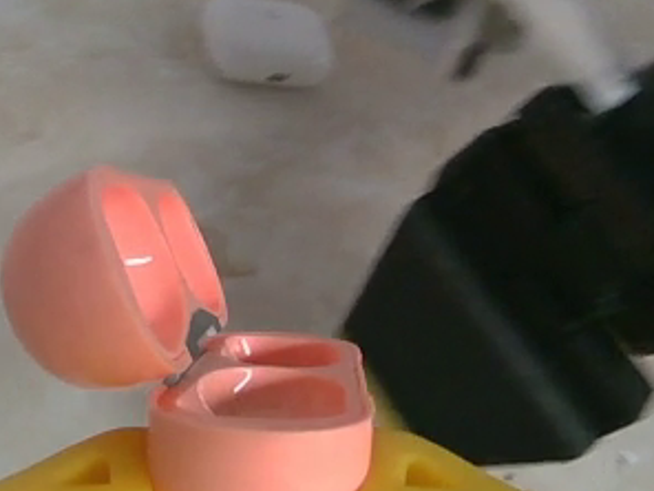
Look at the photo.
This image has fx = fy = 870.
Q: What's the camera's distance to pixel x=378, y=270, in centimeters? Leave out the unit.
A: 19.3
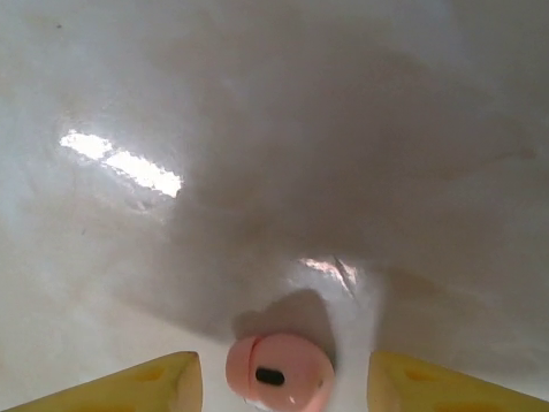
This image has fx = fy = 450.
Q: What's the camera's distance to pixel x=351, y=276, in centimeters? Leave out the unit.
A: 8.9
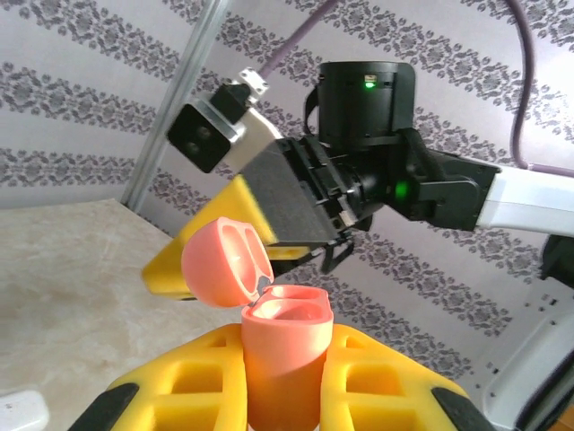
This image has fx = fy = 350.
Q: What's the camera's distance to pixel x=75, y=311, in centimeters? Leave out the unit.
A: 47.1
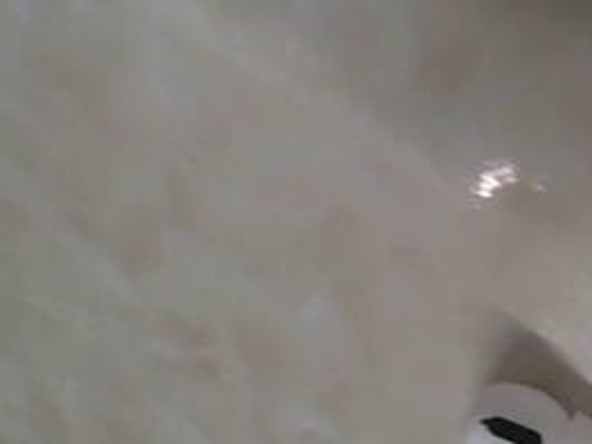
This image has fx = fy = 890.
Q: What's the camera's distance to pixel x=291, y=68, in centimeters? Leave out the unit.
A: 14.1
